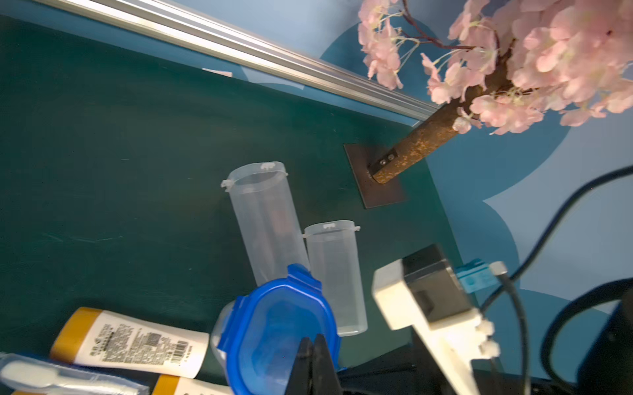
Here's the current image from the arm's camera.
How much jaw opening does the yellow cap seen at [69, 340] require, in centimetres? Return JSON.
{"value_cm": 2.0}

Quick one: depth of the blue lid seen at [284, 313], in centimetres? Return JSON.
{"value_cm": 16.6}

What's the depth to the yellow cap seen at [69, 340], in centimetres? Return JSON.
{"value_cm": 18.6}

